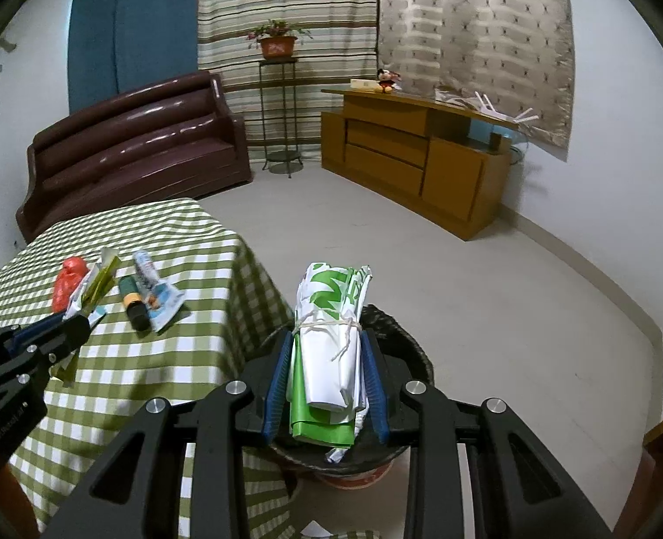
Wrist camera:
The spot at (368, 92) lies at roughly 4.2 ft from the camera.
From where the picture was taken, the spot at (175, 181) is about 4.9 ft away.
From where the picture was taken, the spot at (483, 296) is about 3.3 ft away.
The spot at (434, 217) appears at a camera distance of 4.6 ft.
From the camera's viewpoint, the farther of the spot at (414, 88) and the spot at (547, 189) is the spot at (414, 88).
